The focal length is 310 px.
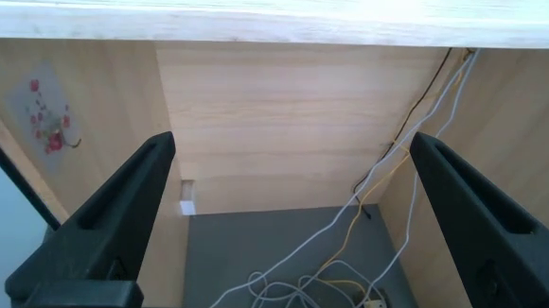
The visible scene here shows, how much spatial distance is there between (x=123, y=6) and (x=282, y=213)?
104.5 centimetres

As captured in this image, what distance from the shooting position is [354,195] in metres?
1.172

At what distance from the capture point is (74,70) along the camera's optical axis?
0.329 metres

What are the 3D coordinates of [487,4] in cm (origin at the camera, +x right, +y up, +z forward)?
(12.7, 8.9, 18.8)

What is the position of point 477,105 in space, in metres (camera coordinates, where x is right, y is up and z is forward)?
(0.483, 0.115, 0.752)

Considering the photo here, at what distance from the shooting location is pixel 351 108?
2.853ft

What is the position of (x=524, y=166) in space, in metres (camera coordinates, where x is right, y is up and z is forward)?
(0.518, -0.027, 0.654)

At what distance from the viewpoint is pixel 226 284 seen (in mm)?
986

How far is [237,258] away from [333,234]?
1.163ft

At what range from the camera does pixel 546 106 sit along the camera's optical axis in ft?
1.996

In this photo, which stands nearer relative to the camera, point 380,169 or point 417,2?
point 417,2

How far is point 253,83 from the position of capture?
0.761 meters

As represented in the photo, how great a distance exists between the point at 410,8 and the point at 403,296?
107.7 centimetres

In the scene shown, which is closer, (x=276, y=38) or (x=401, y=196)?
(x=276, y=38)

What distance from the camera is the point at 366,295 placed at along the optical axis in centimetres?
101.4

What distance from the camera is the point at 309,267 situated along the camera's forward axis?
1051mm

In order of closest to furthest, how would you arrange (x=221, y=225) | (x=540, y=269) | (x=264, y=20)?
(x=540, y=269) < (x=264, y=20) < (x=221, y=225)

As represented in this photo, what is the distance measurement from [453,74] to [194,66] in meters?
0.636

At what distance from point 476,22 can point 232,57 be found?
57.3 centimetres

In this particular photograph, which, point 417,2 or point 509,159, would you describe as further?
point 509,159

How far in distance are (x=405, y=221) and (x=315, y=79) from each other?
600 mm

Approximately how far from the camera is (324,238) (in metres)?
1.118

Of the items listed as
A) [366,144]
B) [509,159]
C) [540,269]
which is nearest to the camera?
[540,269]
